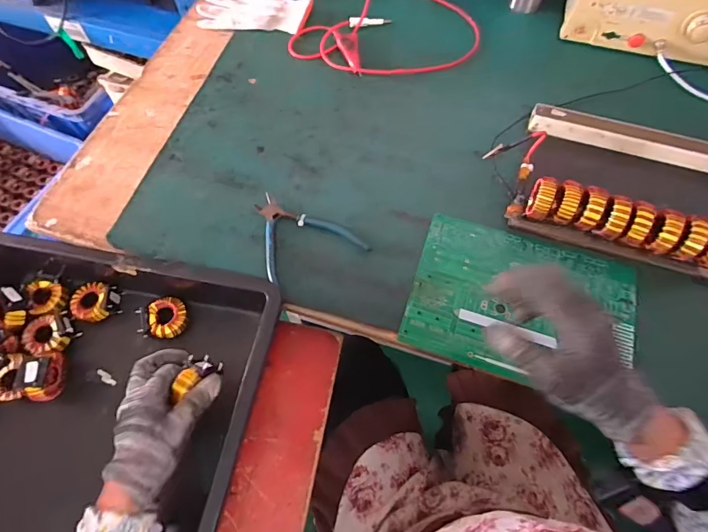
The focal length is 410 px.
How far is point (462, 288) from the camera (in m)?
0.482
